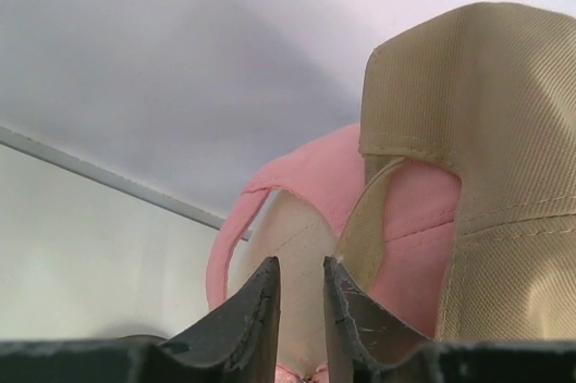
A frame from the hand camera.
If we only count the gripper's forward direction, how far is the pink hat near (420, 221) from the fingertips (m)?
0.007
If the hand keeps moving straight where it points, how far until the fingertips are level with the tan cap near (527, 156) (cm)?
1.0
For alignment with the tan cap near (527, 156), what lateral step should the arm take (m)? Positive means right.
0.066
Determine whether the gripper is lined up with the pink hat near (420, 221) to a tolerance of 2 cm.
No
